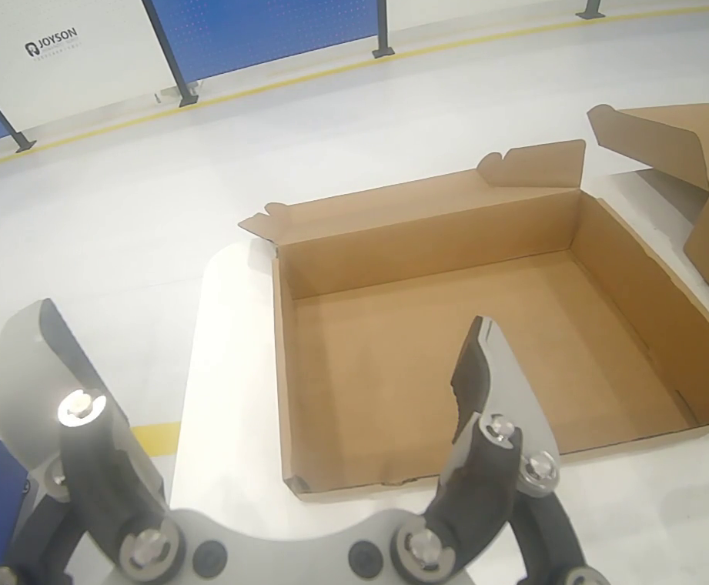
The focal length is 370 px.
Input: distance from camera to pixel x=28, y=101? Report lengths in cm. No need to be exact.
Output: ~257 cm.
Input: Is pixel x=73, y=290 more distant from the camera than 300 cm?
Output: Nope.
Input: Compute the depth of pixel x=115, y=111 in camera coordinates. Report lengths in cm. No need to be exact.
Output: ~283 cm.
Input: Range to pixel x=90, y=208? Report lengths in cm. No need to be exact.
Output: ~198 cm.
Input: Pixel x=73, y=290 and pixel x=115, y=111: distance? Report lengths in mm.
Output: ~2128 mm.
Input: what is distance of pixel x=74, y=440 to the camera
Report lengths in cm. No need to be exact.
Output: ~6 cm.
